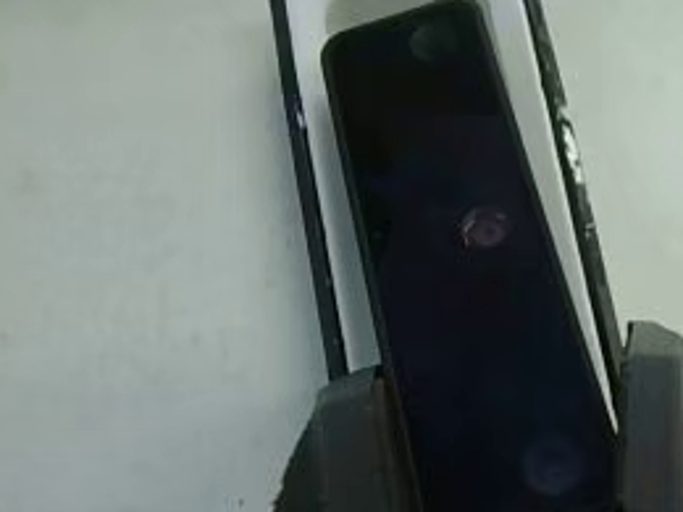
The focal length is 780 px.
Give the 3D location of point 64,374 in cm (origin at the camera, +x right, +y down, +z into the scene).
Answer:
(-5.0, 2.3, 16.2)

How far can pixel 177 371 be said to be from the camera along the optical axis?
0.158m

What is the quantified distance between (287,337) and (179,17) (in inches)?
2.90

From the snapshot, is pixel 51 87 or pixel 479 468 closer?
pixel 479 468

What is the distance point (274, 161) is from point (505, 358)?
0.075 meters

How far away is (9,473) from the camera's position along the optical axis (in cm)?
15.6

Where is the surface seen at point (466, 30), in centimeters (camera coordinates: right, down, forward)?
(2.2, -3.9, 14.2)

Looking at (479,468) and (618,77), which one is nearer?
(479,468)

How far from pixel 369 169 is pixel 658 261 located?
0.201 feet

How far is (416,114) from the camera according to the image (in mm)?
135

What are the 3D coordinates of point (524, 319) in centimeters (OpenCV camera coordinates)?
(2.7, 0.9, 11.6)

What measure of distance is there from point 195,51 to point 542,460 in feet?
0.386

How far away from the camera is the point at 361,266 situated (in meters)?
0.134

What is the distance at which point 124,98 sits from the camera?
18.1 cm

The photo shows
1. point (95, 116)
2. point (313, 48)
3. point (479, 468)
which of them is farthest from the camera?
point (95, 116)

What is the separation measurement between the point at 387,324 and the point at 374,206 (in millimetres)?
20

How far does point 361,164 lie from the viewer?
13.4cm

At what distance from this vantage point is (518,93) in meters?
0.144

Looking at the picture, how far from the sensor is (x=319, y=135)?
0.485ft

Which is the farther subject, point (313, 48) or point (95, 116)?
point (95, 116)

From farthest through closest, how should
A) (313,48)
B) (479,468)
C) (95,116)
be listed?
(95,116), (313,48), (479,468)

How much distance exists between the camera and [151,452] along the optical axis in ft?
0.503
